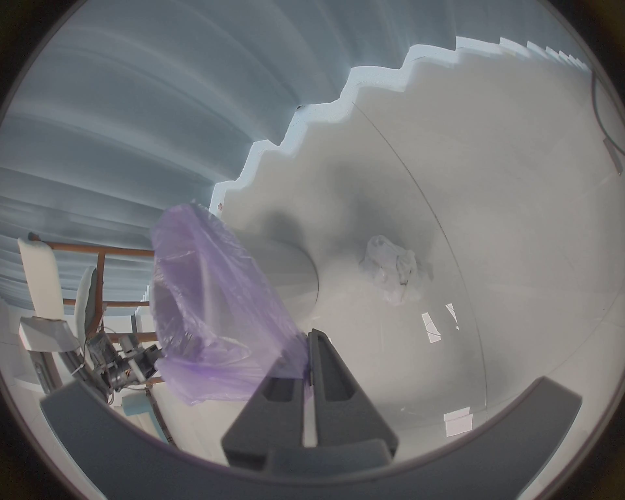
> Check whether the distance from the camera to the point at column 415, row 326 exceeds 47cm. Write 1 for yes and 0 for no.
0
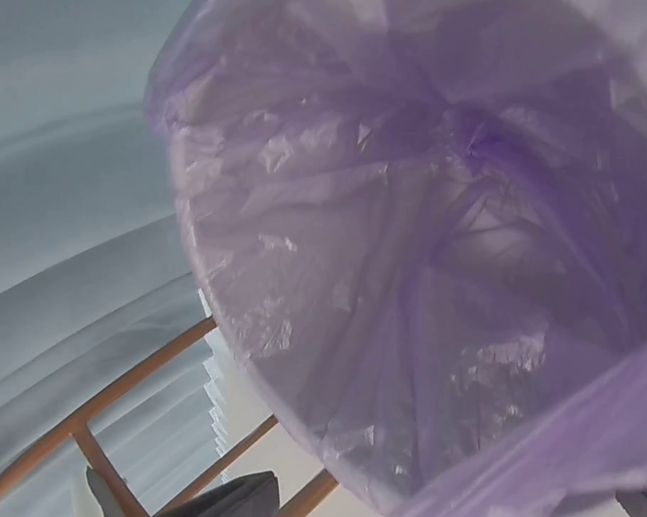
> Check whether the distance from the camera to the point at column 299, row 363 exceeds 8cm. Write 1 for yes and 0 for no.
1
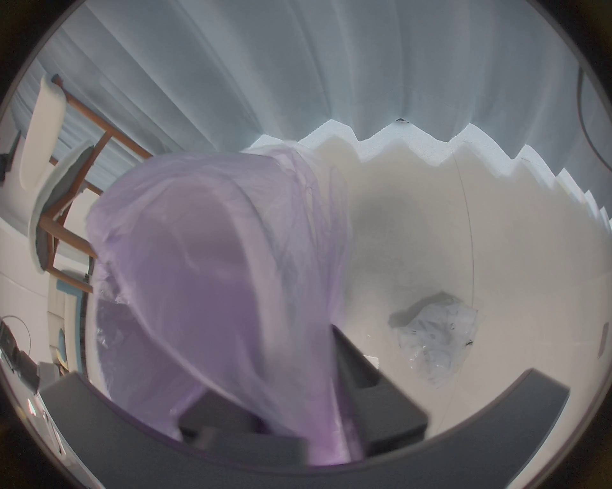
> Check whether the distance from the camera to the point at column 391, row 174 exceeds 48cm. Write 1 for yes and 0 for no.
0
